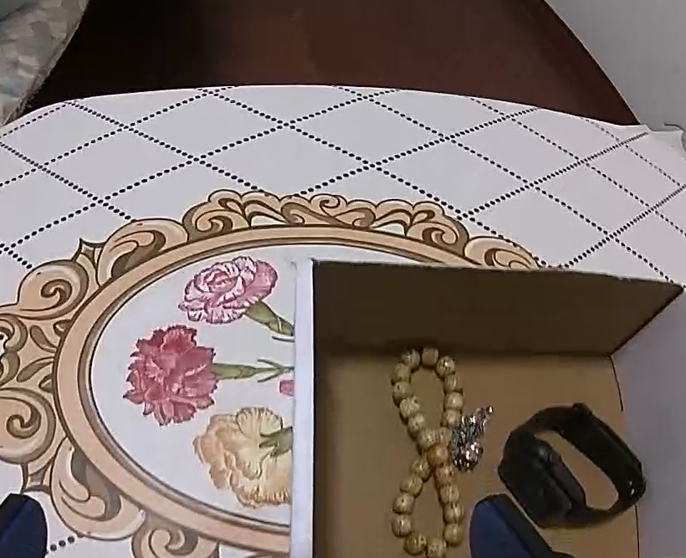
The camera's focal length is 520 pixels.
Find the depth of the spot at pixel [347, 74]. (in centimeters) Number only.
110.8
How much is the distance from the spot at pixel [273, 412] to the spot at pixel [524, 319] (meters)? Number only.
0.120
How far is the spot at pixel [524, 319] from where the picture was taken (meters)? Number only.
0.220
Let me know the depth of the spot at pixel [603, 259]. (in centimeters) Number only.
29.6
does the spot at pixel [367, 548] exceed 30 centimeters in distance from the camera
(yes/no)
no
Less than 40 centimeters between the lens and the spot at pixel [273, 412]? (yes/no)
yes
